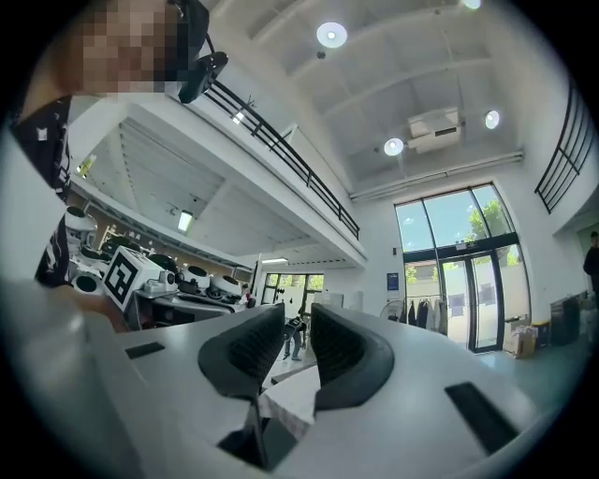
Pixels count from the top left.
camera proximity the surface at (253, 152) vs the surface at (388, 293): The surface at (253, 152)
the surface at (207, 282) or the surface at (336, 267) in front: The surface at (207, 282)
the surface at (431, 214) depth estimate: 3.24 meters
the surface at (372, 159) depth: 4.06 meters
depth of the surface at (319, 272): 4.79 meters
